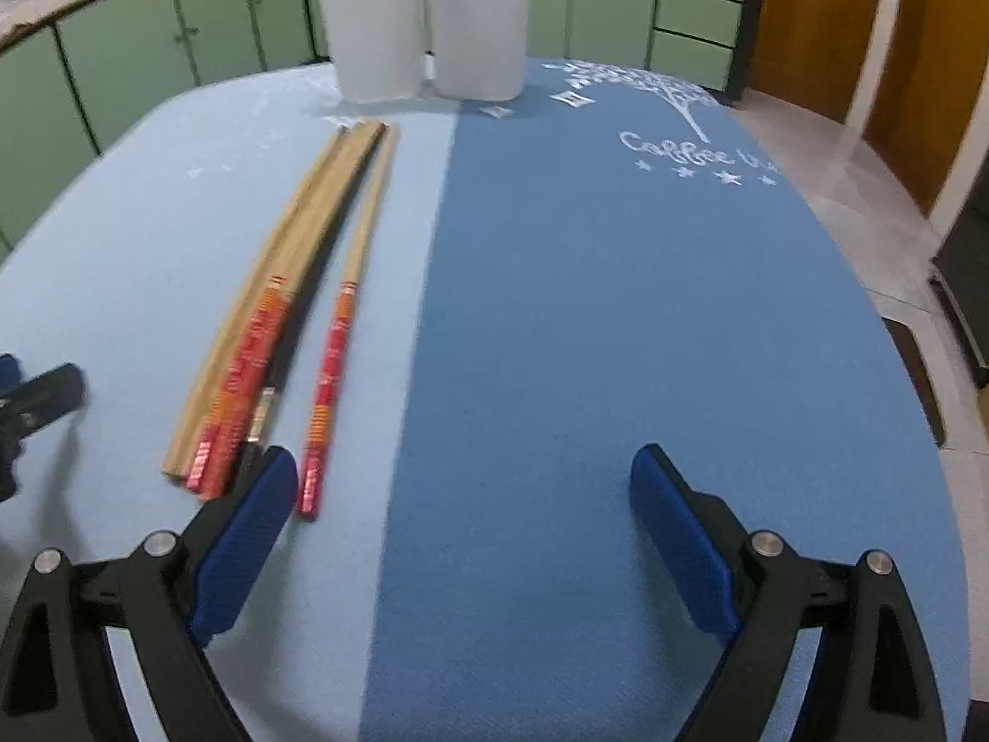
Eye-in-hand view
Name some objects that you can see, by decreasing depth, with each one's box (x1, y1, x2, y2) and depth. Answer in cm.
- wooden chopstick: [297, 126, 399, 520]; 14.0 cm
- wooden chopstick: [186, 122, 385, 500]; 12.7 cm
- wooden chopstick: [162, 128, 347, 479]; 12.3 cm

